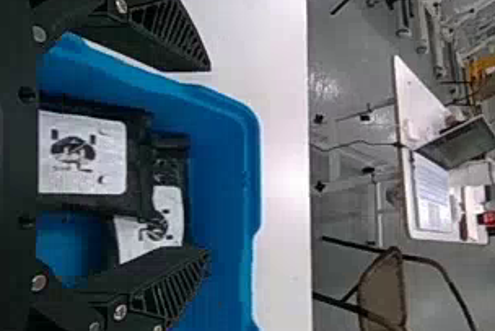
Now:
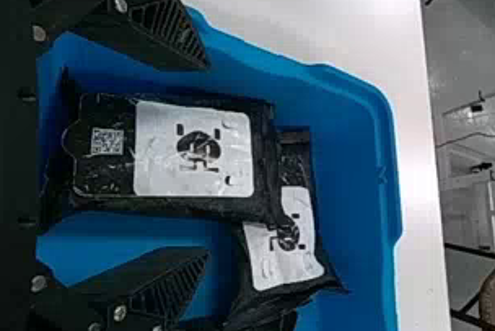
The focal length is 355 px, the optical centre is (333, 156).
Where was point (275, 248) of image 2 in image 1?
[144, 238]
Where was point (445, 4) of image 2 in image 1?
[349, 15]
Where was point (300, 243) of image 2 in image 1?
[168, 234]
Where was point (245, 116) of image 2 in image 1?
[121, 124]
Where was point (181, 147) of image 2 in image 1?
[55, 150]
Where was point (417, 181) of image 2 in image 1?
[290, 183]
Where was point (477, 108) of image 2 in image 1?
[365, 118]
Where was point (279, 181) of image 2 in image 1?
[151, 181]
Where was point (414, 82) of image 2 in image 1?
[295, 96]
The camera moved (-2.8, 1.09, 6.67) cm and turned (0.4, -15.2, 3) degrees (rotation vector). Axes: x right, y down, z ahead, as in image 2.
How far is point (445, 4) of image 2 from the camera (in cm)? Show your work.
In image 1: (349, 15)
Lens distortion: small
With the camera's turn undone = (349, 15) rotated by (-0.4, 15.2, -3) degrees = (439, 8)
Shift in x = 439 - 445 = -6 px, too small to triangulate
Depth ≈ 243.5 cm
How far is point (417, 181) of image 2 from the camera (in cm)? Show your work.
In image 1: (290, 183)
Lens distortion: small
With the camera's turn undone = (290, 183) rotated by (-0.4, 15.2, -3) degrees = (386, 185)
Shift in x = 386 - 417 = -31 px
Pixels from centre = 386 - 333 = 53 px
Depth = (focal length * move right - pixels from centre * move ahead) / shift = (355 * (-2.8) - 53 * 6.67) / (-31) = (-994 - 353.51) / (-31) = -1347.51 / (-31) = 43.5 cm
